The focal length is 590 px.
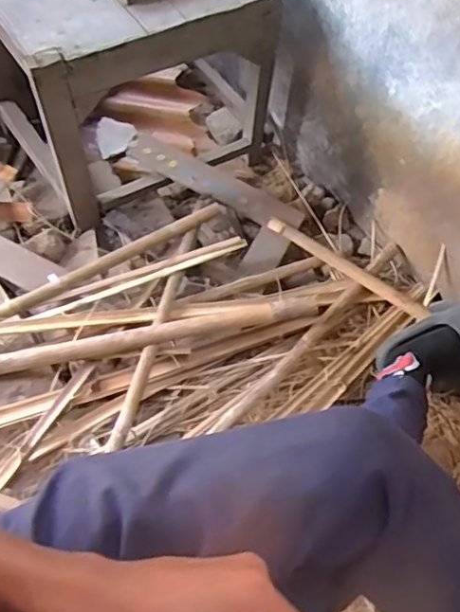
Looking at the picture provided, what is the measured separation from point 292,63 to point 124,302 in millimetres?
566

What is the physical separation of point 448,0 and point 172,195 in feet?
2.255

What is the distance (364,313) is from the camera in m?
1.107

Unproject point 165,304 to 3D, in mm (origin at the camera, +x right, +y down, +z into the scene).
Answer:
(-110, -6, 1066)

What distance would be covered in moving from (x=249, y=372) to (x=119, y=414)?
0.226 m

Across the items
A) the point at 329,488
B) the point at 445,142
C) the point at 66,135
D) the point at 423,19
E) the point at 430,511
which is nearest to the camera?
the point at 329,488

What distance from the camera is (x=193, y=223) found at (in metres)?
1.118

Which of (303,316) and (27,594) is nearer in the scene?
(27,594)

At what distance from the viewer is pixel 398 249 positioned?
3.737 ft

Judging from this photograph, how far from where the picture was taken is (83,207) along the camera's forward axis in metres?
1.159

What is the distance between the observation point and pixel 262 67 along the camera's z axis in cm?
105.3

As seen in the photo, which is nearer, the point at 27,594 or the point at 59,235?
the point at 27,594

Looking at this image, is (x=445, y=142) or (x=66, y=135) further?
(x=66, y=135)

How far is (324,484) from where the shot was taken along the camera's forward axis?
51.6 centimetres

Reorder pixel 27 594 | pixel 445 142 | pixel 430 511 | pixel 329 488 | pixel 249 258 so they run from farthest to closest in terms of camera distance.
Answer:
pixel 249 258
pixel 445 142
pixel 430 511
pixel 329 488
pixel 27 594

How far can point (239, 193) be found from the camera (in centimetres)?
119.2

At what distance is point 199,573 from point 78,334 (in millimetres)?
728

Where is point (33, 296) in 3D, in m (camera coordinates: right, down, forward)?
(-0.332, -0.021, 1.063)

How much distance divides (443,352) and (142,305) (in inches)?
20.53

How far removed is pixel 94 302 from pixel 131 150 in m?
0.362

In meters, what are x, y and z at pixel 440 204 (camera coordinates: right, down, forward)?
(0.366, -0.178, 0.984)

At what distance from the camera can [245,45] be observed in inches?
38.59

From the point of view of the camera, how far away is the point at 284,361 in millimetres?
1049
